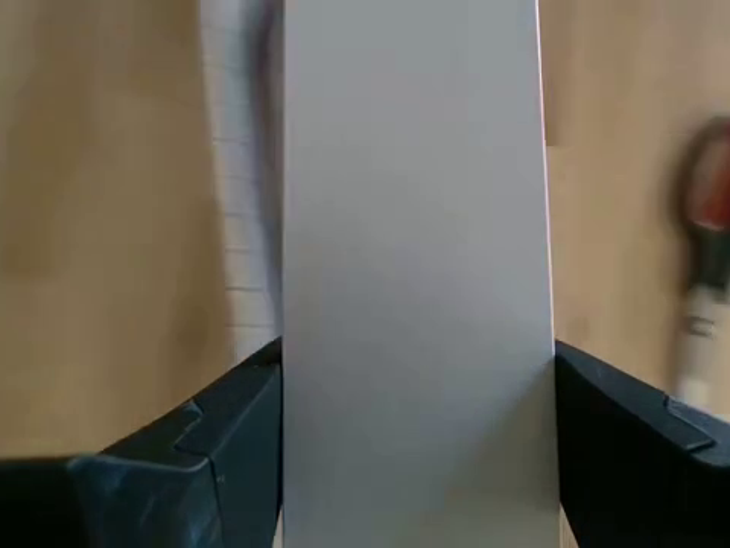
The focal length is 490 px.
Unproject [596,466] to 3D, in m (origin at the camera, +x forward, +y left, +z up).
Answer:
(0.076, -0.036, -0.030)

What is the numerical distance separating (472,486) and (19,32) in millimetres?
255

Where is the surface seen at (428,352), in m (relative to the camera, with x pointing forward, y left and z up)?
(0.087, -0.011, -0.014)

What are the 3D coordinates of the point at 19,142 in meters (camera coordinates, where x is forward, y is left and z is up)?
(0.215, 0.151, 0.057)

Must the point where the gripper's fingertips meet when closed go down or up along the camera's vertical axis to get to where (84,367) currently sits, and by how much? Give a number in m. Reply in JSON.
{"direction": "down", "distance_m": 0.023}

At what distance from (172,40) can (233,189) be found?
0.237ft

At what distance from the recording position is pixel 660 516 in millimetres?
63

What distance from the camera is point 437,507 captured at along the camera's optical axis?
0.278 feet

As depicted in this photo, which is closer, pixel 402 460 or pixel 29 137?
pixel 402 460

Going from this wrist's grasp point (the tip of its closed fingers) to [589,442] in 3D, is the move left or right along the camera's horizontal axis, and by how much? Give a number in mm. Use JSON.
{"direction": "right", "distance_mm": 24}

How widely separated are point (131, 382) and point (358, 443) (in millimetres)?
175

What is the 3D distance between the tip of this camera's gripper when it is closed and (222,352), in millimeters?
145

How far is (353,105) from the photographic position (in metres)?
0.092

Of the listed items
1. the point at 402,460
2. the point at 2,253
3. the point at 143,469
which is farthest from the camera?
the point at 2,253

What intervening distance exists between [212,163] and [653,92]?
0.762 feet

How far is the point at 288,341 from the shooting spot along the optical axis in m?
0.088

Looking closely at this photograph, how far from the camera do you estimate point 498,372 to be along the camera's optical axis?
87 mm

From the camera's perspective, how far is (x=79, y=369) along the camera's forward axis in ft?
0.724

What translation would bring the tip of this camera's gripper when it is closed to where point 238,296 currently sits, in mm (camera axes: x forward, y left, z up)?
(121, 71, 9)

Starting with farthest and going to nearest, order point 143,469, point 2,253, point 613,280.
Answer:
point 613,280
point 2,253
point 143,469

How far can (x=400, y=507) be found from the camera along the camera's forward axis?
0.085 metres

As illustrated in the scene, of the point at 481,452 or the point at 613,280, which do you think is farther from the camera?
the point at 613,280

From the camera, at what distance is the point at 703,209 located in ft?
0.855

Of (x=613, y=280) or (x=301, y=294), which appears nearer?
(x=301, y=294)

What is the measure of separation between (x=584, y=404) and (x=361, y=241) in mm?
46

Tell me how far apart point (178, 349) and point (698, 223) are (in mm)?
274

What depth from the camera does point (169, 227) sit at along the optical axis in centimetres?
22.5
